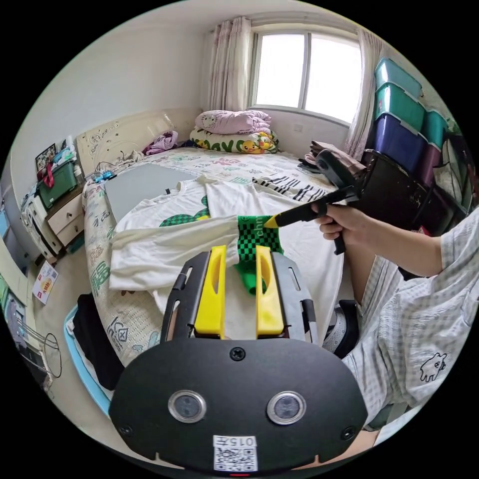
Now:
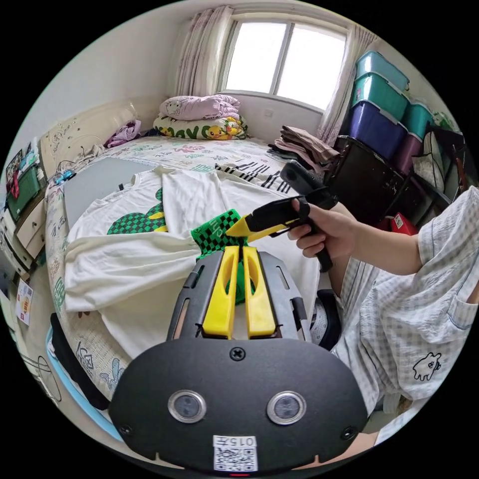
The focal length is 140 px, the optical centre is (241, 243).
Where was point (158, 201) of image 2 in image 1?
[204, 206]
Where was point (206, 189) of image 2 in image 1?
[245, 199]
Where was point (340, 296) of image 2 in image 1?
[361, 303]
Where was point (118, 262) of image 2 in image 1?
[169, 251]
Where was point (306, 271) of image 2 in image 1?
[329, 273]
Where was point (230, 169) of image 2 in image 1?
[266, 182]
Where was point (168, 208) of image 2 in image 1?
[214, 212]
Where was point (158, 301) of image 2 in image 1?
hidden
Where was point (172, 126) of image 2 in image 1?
[208, 139]
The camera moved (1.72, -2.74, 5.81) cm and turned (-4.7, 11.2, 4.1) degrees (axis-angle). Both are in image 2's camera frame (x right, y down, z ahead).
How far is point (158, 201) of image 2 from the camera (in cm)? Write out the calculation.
Same point in image 1: (204, 206)
Lens distortion: too large to triangulate
Estimated depth ≈ 33.7 cm
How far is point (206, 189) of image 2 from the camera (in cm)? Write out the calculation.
Same point in image 1: (245, 199)
Lens distortion: small
Corrected for the turn = (245, 199) rotated by (4.7, -11.2, -4.1) degrees = (213, 186)
Parallax in x = 213 − 206 = 7 px, too small to triangulate
Estimated depth ≈ 38.9 cm
